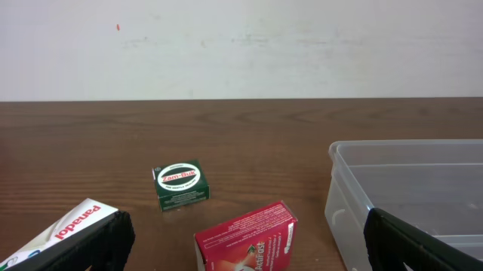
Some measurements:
The green box at (182,185) is approximately 6.2 cm in width.
From the container at (415,178) to the green box at (182,185) it is 29.1 cm.
From where the picture was taken, the container at (415,178) is about 30.0 cm away.
